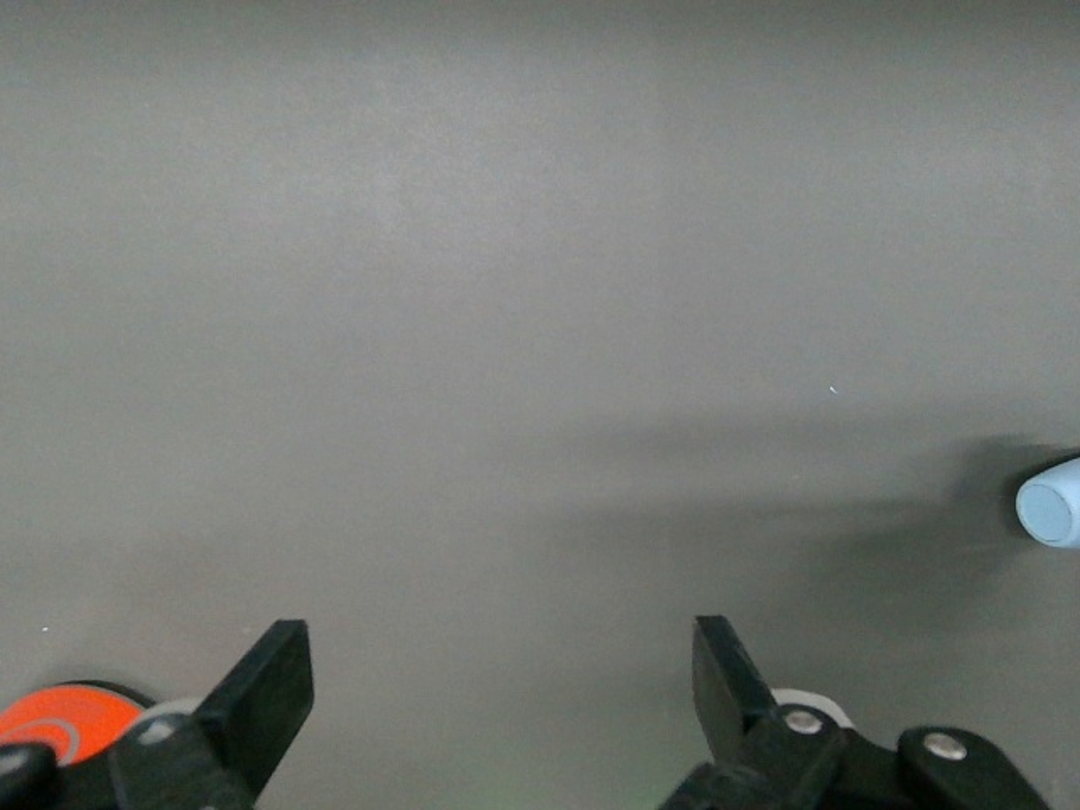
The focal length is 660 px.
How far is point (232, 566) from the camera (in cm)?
57.4
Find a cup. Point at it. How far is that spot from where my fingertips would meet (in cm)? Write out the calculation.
Where the fingertips would meet: at (504, 659), depth ≈ 16.4 cm
Cup: at (1050, 503), depth ≈ 49.7 cm
Ahead = object depth - fingertip depth = 49.7 - 16.4 = 33.3 cm
Right of the fingertips ≈ 39.8 cm
Down from the fingertips ≈ 0.8 cm
Straight-line distance = sqrt(ahead^2 + right^2 + down^2) = sqrt(33.3^2 + 39.8^2 + 0.8^2) = 51.9 cm
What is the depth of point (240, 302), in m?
0.526
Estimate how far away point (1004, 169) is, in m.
0.495
